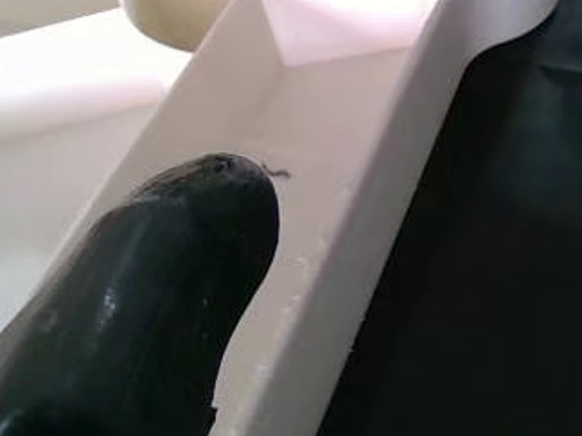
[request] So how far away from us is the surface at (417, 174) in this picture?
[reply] Maybe 7.4 inches.
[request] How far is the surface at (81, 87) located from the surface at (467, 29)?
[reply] approx 4.4 inches
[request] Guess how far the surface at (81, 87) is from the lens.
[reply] Roughly 8.5 inches from the viewpoint.
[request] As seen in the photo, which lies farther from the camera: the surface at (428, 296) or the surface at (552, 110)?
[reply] The surface at (552, 110) is farther.
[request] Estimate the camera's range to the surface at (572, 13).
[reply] Close to 8.6 inches.
